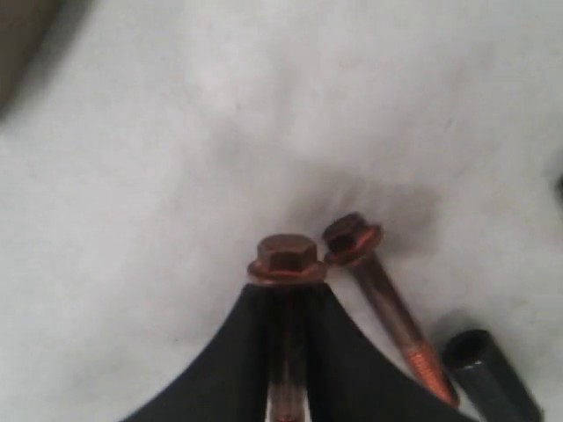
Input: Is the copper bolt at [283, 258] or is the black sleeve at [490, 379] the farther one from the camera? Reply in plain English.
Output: Comparing how far the copper bolt at [283, 258] and the black sleeve at [490, 379] are from the camera, the farther is the black sleeve.
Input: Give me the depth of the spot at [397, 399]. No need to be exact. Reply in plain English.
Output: In camera coordinates, the spot at [397, 399] has a depth of 7 cm.
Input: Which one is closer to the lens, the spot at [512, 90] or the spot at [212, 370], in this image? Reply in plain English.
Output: Between the spot at [512, 90] and the spot at [212, 370], the one more in the foreground is the spot at [212, 370].
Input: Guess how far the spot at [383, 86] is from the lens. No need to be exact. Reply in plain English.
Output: Along the camera's viewing axis, the spot at [383, 86] is 13 cm out.
